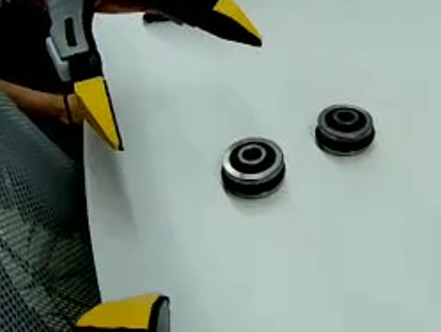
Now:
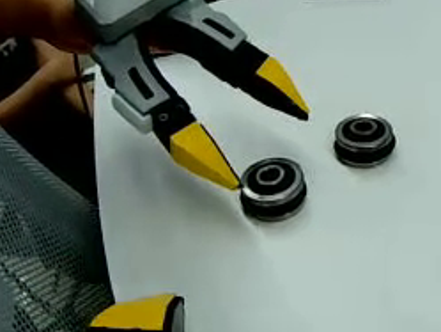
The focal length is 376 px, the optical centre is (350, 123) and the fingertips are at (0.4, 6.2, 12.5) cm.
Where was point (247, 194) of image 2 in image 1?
[227, 170]
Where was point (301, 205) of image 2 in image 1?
[278, 186]
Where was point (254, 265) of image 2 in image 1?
[229, 244]
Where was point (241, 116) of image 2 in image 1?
[228, 90]
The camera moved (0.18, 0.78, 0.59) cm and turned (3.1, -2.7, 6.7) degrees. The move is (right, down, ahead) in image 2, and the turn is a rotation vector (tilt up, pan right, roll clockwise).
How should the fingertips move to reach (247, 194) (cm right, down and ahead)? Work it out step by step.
Match in image 1: (227, 170)
Lens distortion: small
Corrected for the turn = (227, 170) rotated by (-3.1, 2.7, -6.7) degrees = (253, 203)
Disparity in y = 203 - 194 = 9 px, too small to triangulate
Estimated depth ≈ 22.2 cm
Right of the camera ≈ -6.4 cm
Down from the camera ≈ 4.3 cm
Offset = (right, down, depth) - fingertips = (-6.4, 4.3, 22.2) - (0.4, 6.2, 12.5) = (-6.8, -1.9, 9.7) cm
Between the fingers? no
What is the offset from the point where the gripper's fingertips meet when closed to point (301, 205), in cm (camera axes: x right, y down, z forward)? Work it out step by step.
Match in image 1: (278, 186)
Lens distortion: small
Corrected for the turn = (278, 186) rotated by (-3.1, 2.7, -6.7) degrees = (305, 214)
Disparity in y = 214 - 205 = 9 px, too small to triangulate
Estimated depth ≈ 23.4 cm
Right of the camera = (x - centre x) * depth / focal length = (301 - 350) * 23.4 / 376 = -3.0 cm
Down from the camera = (y - centre y) * depth / focal length = (205 - 123) * 23.4 / 376 = 5.1 cm
Offset = (right, down, depth) - fingertips = (-3.0, 5.1, 23.4) - (0.4, 6.2, 12.5) = (-3.4, -1.1, 10.9) cm
Between the fingers? no
